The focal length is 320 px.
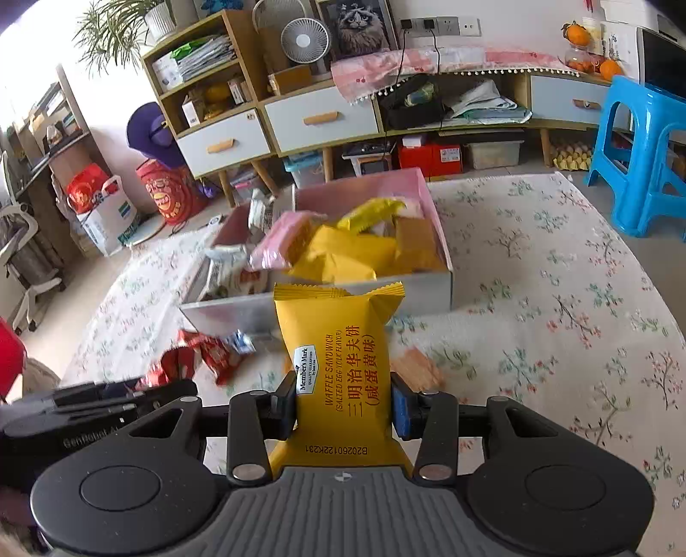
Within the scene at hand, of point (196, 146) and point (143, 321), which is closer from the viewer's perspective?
point (143, 321)

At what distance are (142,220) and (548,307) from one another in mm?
1969

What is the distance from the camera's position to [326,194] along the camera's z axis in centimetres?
39.8

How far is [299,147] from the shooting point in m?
1.052

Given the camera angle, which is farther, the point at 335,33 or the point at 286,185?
the point at 286,185

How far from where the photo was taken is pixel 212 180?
1.254 metres

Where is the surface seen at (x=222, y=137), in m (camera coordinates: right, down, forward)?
(-0.456, -0.620, 1.018)

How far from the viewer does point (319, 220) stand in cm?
33.2

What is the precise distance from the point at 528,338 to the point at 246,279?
0.871 ft

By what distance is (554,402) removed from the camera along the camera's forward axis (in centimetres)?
18.5

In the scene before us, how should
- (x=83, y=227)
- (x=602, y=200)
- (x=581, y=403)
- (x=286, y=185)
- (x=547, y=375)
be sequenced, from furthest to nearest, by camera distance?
(x=83, y=227), (x=286, y=185), (x=602, y=200), (x=547, y=375), (x=581, y=403)

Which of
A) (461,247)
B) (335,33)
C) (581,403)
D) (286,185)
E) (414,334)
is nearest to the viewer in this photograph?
(581,403)

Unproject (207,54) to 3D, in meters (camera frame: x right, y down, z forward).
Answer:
(-0.470, -0.853, 0.767)

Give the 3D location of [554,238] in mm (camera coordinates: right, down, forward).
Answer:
(233, -71, 294)

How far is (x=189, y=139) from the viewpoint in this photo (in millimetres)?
1020

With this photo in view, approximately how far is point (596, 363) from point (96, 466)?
29.1cm

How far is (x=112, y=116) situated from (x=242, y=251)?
170.0 centimetres

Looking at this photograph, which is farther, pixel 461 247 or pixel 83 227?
pixel 83 227

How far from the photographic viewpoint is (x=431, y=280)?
238 millimetres

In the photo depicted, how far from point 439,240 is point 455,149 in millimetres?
929

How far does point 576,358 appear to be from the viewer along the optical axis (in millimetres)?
201

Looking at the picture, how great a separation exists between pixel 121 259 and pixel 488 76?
6.122 ft

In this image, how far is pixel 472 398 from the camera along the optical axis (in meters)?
0.207
